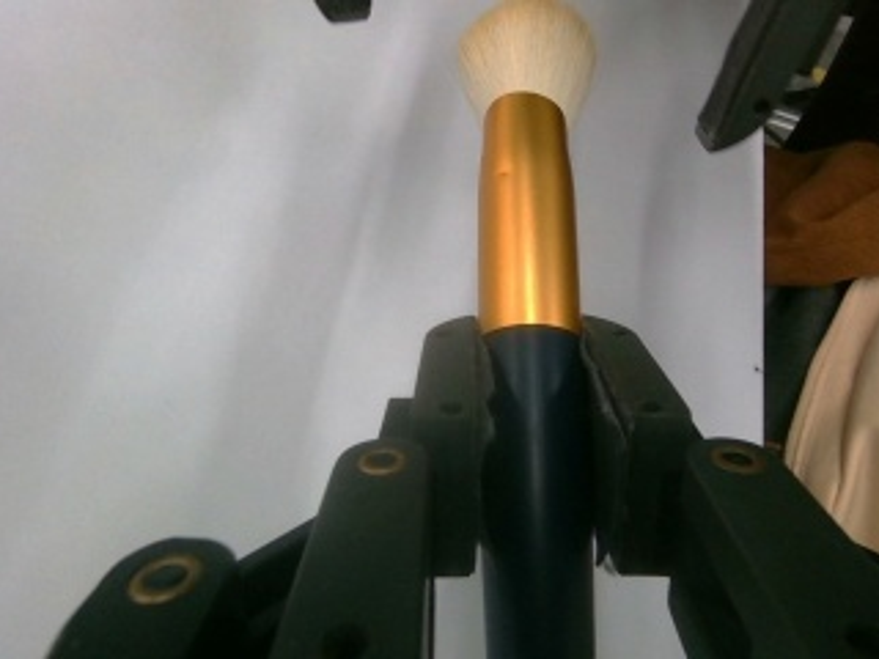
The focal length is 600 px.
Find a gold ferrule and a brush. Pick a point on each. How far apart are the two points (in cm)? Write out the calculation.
Gold ferrule: pixel (528, 262), depth ≈ 8.6 cm
Brush: pixel (528, 48), depth ≈ 9.7 cm
Difference in the image plane ≈ 3.6 cm
Depth difference = 9.7 − 8.6 = 1.1 cm
Straight-line distance = √(difference in the image plane² + depth difference²) = √(3.6² + 1.1²) = 3.8 cm
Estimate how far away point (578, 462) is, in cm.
7.9
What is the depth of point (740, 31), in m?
0.125
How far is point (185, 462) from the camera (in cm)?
14.8
